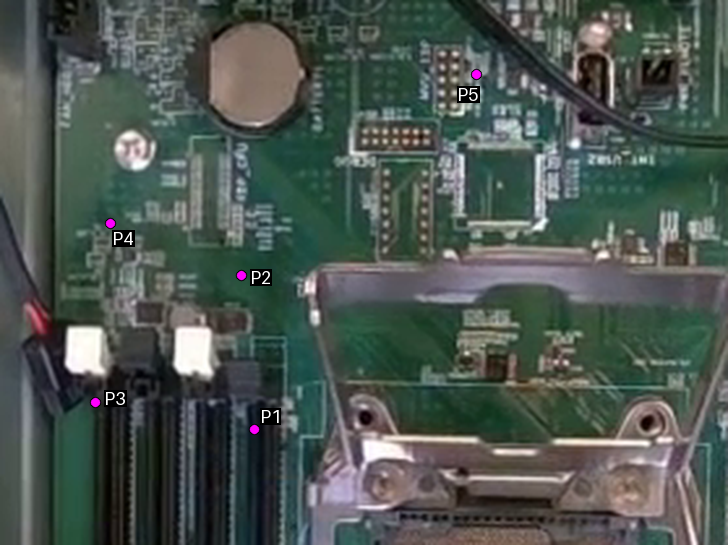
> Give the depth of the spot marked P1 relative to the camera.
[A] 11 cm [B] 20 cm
B
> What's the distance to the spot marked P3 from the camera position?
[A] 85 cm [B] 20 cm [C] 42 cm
B
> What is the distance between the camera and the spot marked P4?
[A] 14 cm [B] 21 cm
B
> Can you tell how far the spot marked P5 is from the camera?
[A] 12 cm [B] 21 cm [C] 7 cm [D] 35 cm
B
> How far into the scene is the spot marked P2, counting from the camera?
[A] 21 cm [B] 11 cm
A
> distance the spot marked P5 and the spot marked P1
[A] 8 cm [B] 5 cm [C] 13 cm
A
